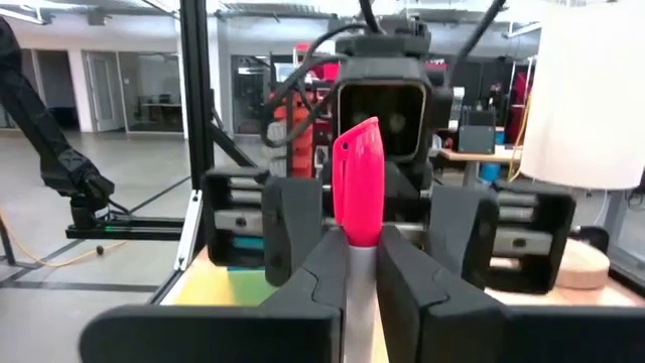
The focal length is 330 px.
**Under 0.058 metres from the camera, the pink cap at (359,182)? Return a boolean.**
False

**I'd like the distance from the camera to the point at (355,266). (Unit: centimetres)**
Around 9.7 centimetres.

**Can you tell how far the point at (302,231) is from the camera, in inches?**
Approximately 5.6 inches.

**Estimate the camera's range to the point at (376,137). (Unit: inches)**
Close to 3.9 inches.

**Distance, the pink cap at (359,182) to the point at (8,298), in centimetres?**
Just about 244.3 centimetres.

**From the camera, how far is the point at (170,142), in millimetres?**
Depth: 5266 millimetres.

